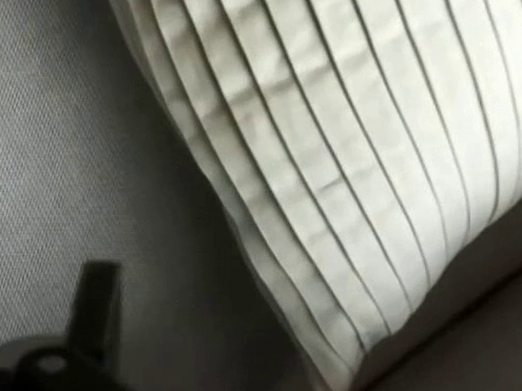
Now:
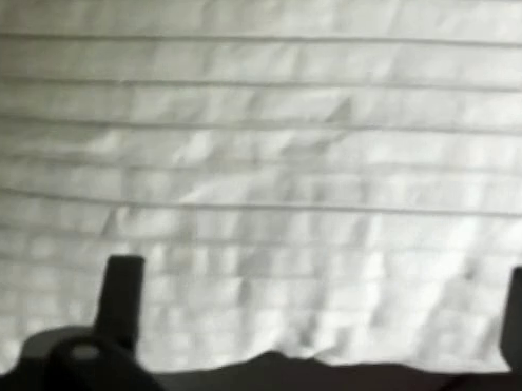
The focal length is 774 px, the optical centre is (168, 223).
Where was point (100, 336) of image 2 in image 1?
on the gripper
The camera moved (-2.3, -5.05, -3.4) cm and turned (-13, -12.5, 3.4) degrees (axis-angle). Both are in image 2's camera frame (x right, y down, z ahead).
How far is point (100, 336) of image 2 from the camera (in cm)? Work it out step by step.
Match in image 1: it moves with the camera, so can't triangulate
Estimated depth ≈ 12.4 cm
